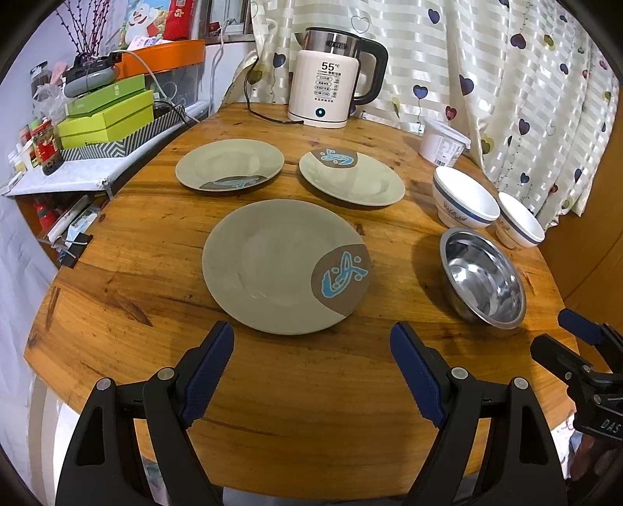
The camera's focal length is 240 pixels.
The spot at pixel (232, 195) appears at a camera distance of twenty-seven centimetres.
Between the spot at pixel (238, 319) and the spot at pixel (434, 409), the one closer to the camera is the spot at pixel (434, 409).
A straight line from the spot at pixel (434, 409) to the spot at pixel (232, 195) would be twenty-eight centimetres long.
